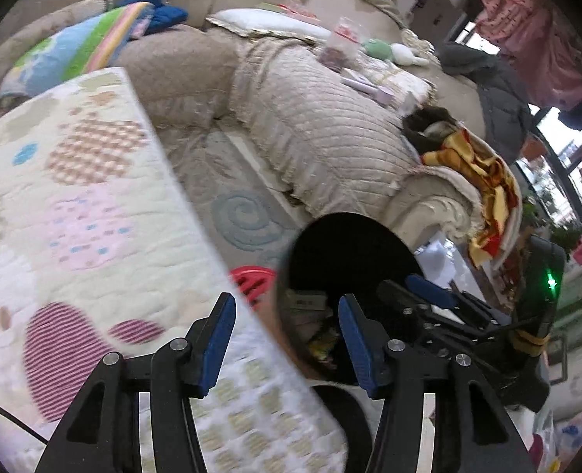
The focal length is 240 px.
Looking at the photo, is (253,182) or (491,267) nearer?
(253,182)

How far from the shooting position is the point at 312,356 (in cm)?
19.2

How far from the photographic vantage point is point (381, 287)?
200mm

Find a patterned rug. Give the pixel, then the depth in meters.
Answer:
(235, 214), 0.813 meters

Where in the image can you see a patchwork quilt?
(75, 222)

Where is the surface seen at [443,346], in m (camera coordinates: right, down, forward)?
(0.098, 0.070, 0.119)

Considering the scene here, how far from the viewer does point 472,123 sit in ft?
2.530

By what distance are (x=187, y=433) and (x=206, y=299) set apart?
0.428 feet

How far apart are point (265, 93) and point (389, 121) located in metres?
0.484

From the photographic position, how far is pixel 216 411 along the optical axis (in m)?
0.123

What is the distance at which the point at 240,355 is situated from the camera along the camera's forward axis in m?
0.152

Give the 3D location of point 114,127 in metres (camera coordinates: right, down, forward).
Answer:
(-0.210, -0.132, 0.206)

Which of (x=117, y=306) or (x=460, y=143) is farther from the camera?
(x=460, y=143)

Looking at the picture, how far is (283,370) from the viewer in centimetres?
15.9

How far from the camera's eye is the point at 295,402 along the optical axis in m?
0.146

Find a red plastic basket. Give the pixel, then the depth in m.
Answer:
(252, 282), 0.469 m

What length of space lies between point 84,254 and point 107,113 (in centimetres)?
20.5

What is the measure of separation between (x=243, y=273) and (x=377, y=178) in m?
0.426

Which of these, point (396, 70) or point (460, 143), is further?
point (396, 70)

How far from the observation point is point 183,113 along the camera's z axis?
2.859 ft
